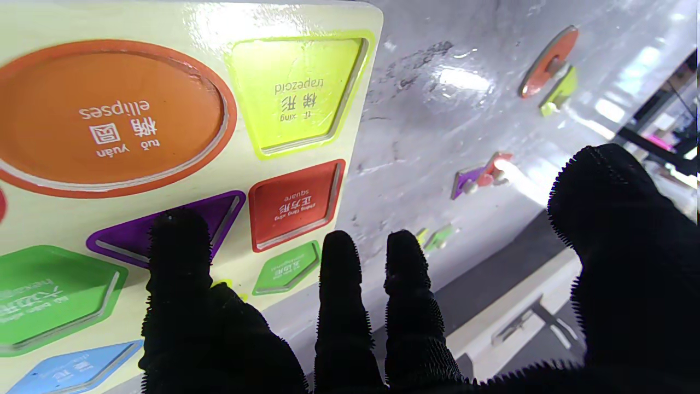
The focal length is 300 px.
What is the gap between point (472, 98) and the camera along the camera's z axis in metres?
0.184

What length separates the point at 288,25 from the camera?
0.088 meters

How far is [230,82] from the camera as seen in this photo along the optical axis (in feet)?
0.293

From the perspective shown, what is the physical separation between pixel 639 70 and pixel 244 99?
548mm

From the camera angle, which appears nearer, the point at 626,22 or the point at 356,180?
the point at 356,180

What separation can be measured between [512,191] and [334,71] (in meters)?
0.397

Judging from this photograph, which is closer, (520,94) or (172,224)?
(172,224)

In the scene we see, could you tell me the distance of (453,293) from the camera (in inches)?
25.83

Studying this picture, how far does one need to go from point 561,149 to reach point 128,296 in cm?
52.6

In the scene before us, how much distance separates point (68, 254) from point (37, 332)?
0.043 metres

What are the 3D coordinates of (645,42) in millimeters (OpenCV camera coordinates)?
(336, -176, 327)

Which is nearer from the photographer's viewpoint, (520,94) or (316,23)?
(316,23)

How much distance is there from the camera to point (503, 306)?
673 millimetres

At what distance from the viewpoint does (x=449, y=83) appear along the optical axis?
0.525 feet

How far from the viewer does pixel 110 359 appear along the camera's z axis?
0.480 feet

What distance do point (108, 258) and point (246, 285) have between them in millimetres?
69

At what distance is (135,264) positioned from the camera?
11.6 cm

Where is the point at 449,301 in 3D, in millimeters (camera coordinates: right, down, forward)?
(221, 215, 636)

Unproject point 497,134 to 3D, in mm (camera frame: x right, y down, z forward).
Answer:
(127, -55, 249)

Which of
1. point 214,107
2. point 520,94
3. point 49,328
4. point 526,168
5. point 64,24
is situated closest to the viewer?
point 64,24

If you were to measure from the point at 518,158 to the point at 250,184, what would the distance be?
31.9 centimetres

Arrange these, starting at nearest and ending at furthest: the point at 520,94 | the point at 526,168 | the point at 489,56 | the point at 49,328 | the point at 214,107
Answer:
1. the point at 214,107
2. the point at 49,328
3. the point at 489,56
4. the point at 520,94
5. the point at 526,168

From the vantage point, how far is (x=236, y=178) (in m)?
0.114
